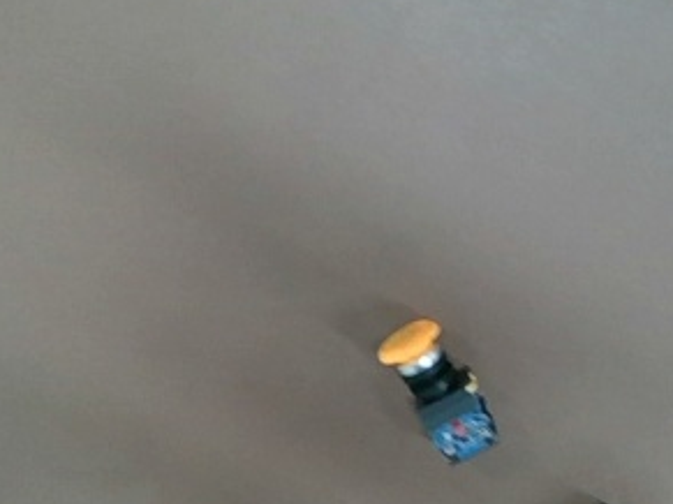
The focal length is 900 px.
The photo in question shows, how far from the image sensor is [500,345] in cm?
53.0

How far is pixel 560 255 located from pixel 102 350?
0.283 metres

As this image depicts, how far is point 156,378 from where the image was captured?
21.85 inches

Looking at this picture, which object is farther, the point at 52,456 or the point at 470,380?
the point at 52,456

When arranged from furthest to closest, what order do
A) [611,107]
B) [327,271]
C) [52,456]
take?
[52,456] > [327,271] > [611,107]

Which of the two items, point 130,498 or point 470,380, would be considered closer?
point 470,380

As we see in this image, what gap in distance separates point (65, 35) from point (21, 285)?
154mm

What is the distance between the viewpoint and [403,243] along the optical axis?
52.3 centimetres

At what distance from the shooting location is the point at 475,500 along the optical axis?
0.551m

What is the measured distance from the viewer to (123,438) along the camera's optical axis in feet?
1.854

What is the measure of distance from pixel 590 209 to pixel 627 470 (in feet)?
0.533

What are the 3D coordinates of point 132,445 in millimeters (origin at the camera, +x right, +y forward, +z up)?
(-129, 566, -123)

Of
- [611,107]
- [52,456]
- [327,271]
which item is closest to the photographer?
[611,107]

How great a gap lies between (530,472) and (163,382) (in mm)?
233

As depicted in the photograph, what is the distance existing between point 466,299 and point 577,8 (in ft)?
0.571

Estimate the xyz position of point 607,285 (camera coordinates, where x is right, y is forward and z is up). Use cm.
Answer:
(15.6, 51.7, -2.0)

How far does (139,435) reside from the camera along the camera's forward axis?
56.4cm

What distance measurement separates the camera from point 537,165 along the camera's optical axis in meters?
0.507

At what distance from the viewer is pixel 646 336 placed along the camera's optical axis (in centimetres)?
52.1

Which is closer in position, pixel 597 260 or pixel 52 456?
pixel 597 260

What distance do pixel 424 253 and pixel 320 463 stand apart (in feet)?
0.487

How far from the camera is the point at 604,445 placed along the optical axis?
21.11 inches

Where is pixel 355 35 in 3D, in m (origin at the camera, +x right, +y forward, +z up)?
(0.010, 0.502, 0.121)
